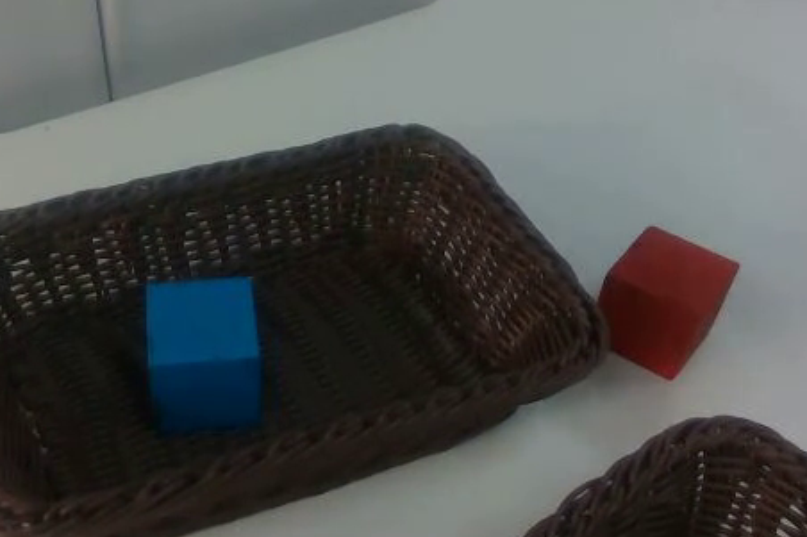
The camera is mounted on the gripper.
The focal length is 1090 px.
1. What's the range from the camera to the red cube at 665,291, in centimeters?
54.1 cm
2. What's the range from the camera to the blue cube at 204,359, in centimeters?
47.8 cm
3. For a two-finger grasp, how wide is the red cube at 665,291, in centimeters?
5.3 cm
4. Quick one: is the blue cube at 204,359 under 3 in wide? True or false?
true
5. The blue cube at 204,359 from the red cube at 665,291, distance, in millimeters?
233 mm
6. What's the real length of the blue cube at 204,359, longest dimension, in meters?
0.070 m
